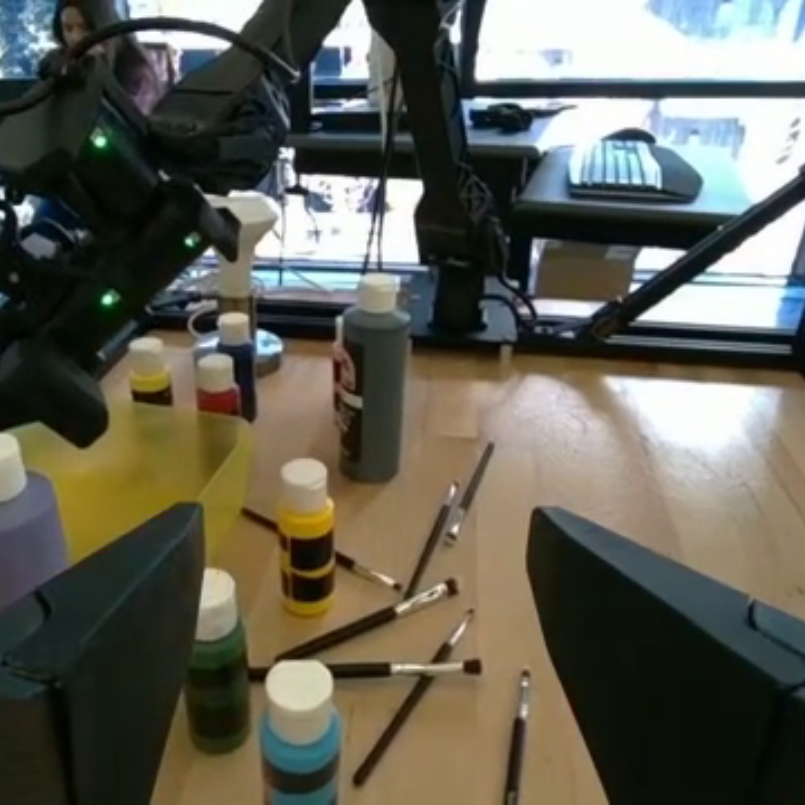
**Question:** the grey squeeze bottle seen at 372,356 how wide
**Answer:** Best guess: 49 mm.

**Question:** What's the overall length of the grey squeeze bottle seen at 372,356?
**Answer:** Somewhere around 165 mm.

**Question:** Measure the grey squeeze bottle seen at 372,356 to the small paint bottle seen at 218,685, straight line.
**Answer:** It's about 266 mm.

